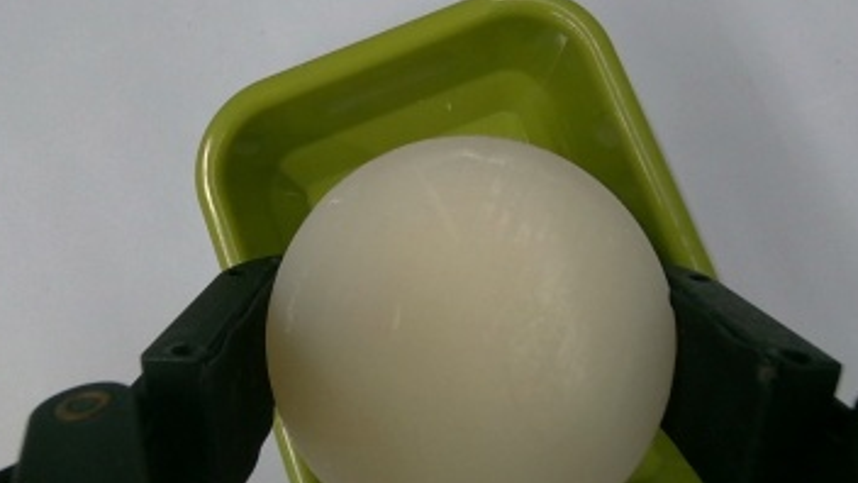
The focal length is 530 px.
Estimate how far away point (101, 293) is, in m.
0.150
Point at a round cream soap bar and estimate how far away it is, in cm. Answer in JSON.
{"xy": [474, 332], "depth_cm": 6.9}
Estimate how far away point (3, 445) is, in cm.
14.8
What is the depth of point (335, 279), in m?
0.074
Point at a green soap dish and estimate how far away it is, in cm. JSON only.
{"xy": [503, 67], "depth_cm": 12.5}
